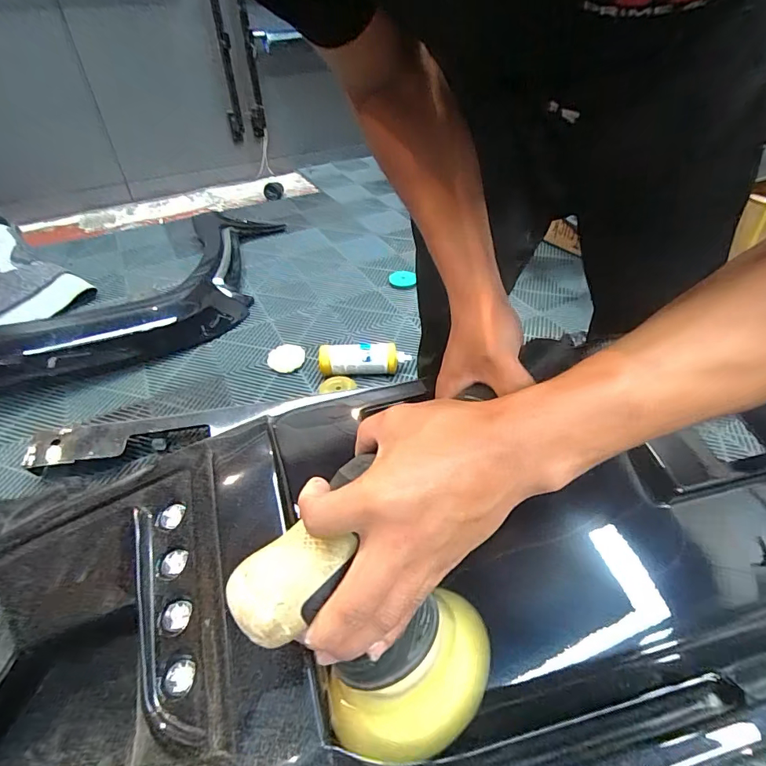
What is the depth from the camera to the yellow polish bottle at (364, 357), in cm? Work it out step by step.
Edges: (317, 361), (411, 357)
Real span across the line of sight ≈ 26.0 cm
Apparent span = √((411 - 317)² + (361 - 357)²) = 94 px
Focal length ≈ 440 px
Distance = focal length × real span / apparent span = 440 × 26.0 / 94 = 121.7 cm
